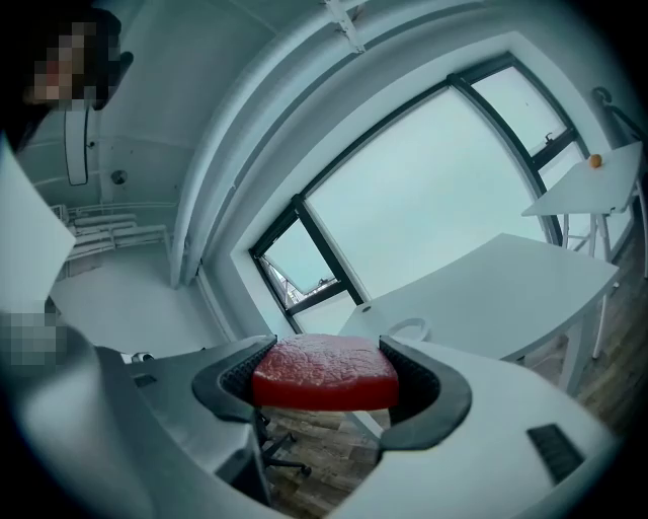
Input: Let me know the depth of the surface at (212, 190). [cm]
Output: I'd say 92.7 centimetres.
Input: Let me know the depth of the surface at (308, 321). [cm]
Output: I'd say 159.0 centimetres.
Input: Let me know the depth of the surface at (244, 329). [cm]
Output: I'd say 175.1 centimetres.
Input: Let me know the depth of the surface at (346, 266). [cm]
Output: I'd say 126.1 centimetres.
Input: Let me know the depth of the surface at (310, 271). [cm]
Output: I'd say 166.6 centimetres.
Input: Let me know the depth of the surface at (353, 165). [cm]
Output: I'd say 110.9 centimetres.
